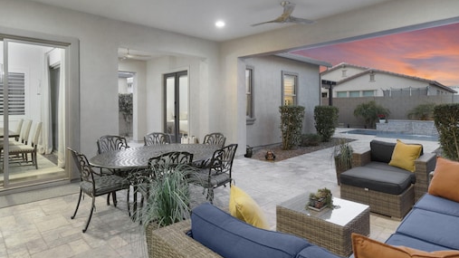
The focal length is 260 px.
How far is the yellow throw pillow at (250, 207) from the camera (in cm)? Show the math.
Edge pixels: (228, 200), (269, 228)
True size ~ 28.8 cm
Apparent size = sqrt((269 - 228)**2 + (228 - 200)**2) = 50 px
Distance from the camera = focal length * true size / apparent size = 260 * 28.8 / 50 = 149.8 cm
